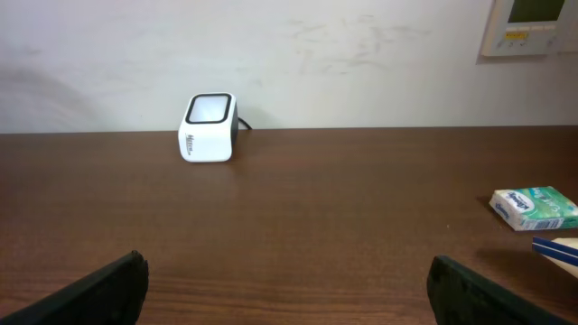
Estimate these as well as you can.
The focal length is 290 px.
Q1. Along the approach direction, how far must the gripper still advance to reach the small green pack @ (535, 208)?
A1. About 21.2 cm

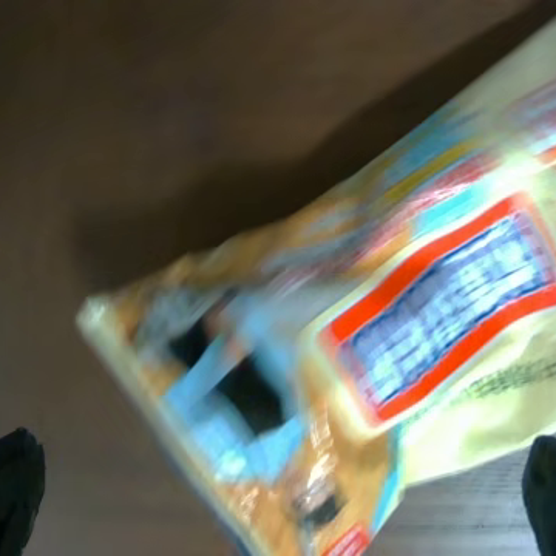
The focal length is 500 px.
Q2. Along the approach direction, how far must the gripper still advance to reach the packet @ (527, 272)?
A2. About 7.2 cm

